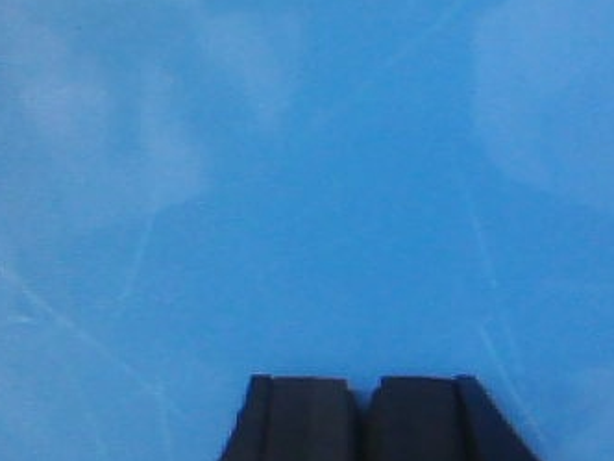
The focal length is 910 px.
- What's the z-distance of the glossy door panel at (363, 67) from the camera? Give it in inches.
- 4.6 in
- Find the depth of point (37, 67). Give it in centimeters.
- 12.1 cm
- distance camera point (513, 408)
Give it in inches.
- 4.8 in
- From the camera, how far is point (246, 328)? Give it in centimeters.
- 12.3 cm
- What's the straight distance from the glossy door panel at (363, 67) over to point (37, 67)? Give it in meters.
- 0.043 m
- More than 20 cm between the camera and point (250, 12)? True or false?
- False
